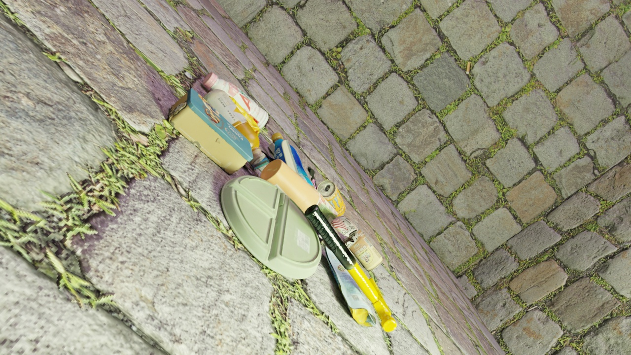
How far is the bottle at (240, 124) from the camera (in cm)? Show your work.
Endpoints: (215, 89), (267, 163)
True span: about 20.4 cm
Span in the image = sqrt((267 - 215)^2 + (163 - 89)^2) = 90 px
Focal length: about 450 px
Depth = focal length * true span / span in the image = 450 * 20.4 / 90 = 102.0 cm
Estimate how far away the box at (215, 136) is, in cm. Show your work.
Endpoints: (177, 101), (244, 165)
True span: about 18.0 cm
Span in the image = sqrt((244 - 177)^2 + (165 - 101)^2) = 93 px
Depth = focal length * true span / span in the image = 450 * 18.0 / 93 = 87.1 cm
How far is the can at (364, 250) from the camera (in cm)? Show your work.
Endpoints: (352, 232), (379, 265)
True span: about 12.0 cm
Span in the image = sqrt((379 - 352)^2 + (265 - 232)^2) = 43 px
Depth = focal length * true span / span in the image = 450 * 12.0 / 43 = 125.6 cm
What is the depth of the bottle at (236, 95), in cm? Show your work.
Endpoints: (206, 76), (267, 122)
True span: about 20.6 cm
Span in the image = sqrt((267 - 206)^2 + (122 - 76)^2) = 76 px
Depth = focal length * true span / span in the image = 450 * 20.6 / 76 = 122.0 cm
